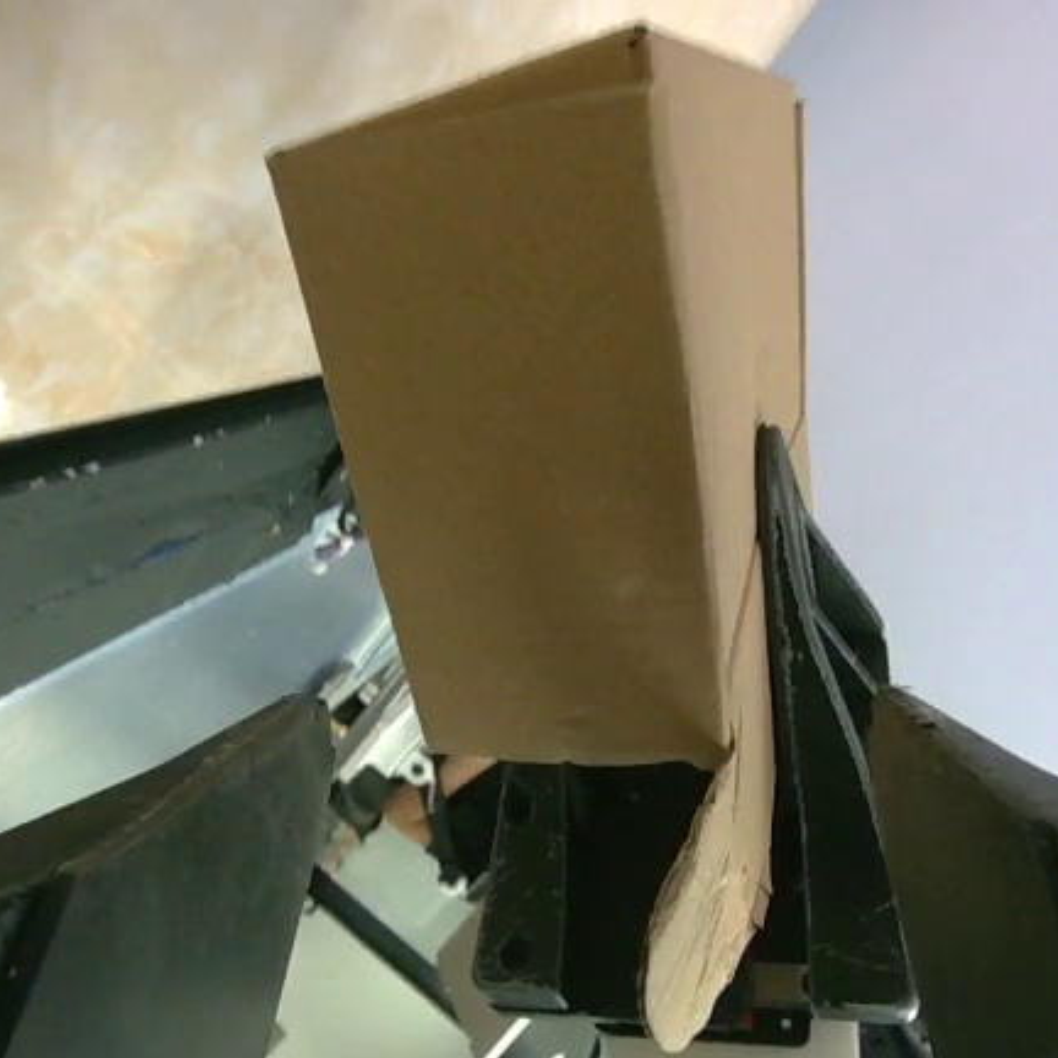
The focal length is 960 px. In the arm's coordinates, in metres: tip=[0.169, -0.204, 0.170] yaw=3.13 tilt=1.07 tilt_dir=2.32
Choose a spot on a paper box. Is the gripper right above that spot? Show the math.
Paper box: at (527, 417)
Spot straight below the gripper: (594, 712)
Gap right in the image ≈ 0.027 m (as if seen from straight overhead; perspective puts the point's pixel left of the landing spot)
Gap up in the image ≈ 0.026 m
Image right, in the arm's axes = (cos(yaw), sin(yaw)) = (cos(3.13), sin(3.13)) = (-1.000, 0.012)
Image up, in the arm's axes = (-sin(yaw), cos(yaw)) = (-0.012, -1.000)
Move = gap right × image right + gap up × image up = 0.027 × (-1.000, 0.012) + 0.026 × (-0.012, -1.000) = (-0.027, -0.026) m
Target = tip + move = (0.169, -0.204) + (-0.027, -0.026) = (0.142, -0.230) m
Length of the move = √((-0.027)² + (-0.026)²) = 0.037 m
Lined up (within 0.02 m)? 0.037 ≥ 0.02, so no
